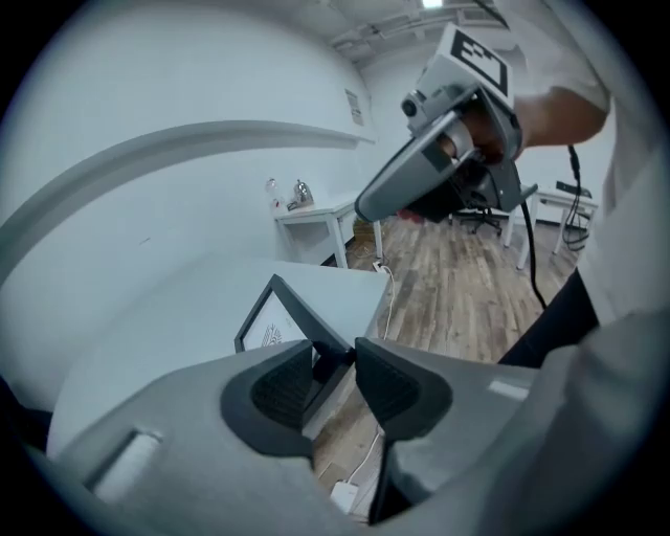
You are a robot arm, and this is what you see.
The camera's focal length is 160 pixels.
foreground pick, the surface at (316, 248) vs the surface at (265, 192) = The surface at (265, 192)
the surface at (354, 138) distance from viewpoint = 6.6 feet
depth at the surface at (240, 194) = 3.0 feet
